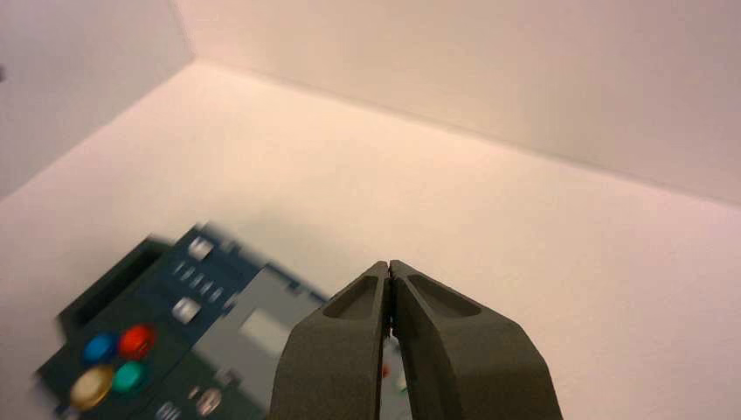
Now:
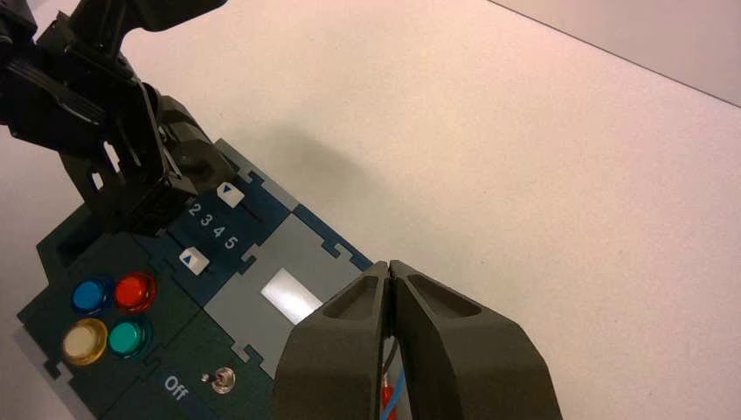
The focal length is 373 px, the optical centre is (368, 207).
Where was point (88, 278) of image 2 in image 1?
[98, 334]
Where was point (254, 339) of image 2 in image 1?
[235, 364]
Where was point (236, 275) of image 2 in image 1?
[219, 318]
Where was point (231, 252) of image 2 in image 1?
[216, 303]
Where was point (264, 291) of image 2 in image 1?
[243, 328]
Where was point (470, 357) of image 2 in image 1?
on the gripper
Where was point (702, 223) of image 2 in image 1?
[590, 250]
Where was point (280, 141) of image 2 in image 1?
[256, 227]
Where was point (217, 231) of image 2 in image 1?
[206, 286]
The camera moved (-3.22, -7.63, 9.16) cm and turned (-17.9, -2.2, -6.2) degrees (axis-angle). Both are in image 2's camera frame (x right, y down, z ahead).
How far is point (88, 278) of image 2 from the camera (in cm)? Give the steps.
In image 1: (98, 334)
Lens distortion: small
Corrected for the turn = (98, 334) rotated by (17.9, 2.2, 6.2) degrees = (125, 185)
Shift in y = 185 - 278 = -93 px
Pixels from centre = 185 - 207 = -22 px
Depth = (focal length × move down - pixels from centre × move ahead) / shift = (373 × (-7.63) - (-22) × 9.16) / (-93) = (-2845.99 - (-201.52)) / (-93) = -2644.47 / (-93) = 28.4 cm
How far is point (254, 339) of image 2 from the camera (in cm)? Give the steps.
In image 1: (235, 364)
Lens distortion: small
Corrected for the turn = (235, 364) rotated by (17.9, 2.2, 6.2) degrees = (251, 225)
Shift in y = 225 - 339 = -114 px
Pixels from centre = 225 - 207 = 18 px
Depth = (focal length × move down - pixels from centre × move ahead) / shift = (373 × (-7.63) - 18 × 9.16) / (-114) = (-2845.99 - 164.88) / (-114) = -3010.87 / (-114) = 26.4 cm
